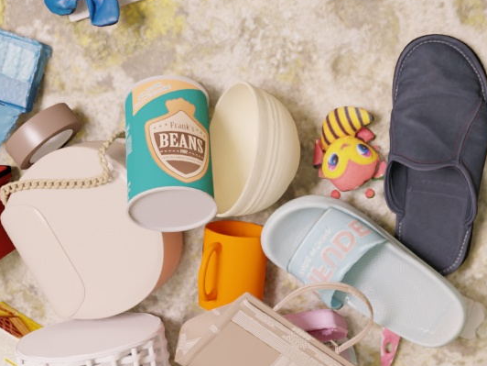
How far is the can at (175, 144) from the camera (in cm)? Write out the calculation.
Edge pixels: (166, 76), (172, 231)
Real size across the view ≈ 17.5 cm
Size in pixels = √((172 - 166)² + (231 - 76)²) = 155 px
Focal length ≈ 840 px
Depth = focal length × real size / size in pixels = 840 × 17.5 / 155 = 94.8 cm
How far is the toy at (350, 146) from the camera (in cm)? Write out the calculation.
Edge pixels: (333, 109), (357, 188)
Real size across the view ≈ 9.3 cm
Size in pixels = √((357 - 333)² + (188 - 109)²) = 83 px
Depth = focal length × real size / size in pixels = 840 × 9.3 / 83 = 94.1 cm
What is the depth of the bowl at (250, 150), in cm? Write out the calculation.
Edge pixels: (247, 83), (247, 215)
Real size across the view ≈ 14.8 cm
Size in pixels = 215 - 83 = 132 px
Depth = focal length × real size / size in pixels = 840 × 14.8 / 132 = 94.2 cm
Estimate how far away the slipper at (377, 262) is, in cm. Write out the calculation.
Edge pixels: (271, 214), (464, 329)
Real size across the view ≈ 24.5 cm
Size in pixels = √((464 - 271)² + (329 - 214)²) = 225 px
Depth = focal length × real size / size in pixels = 840 × 24.5 / 225 = 91.5 cm
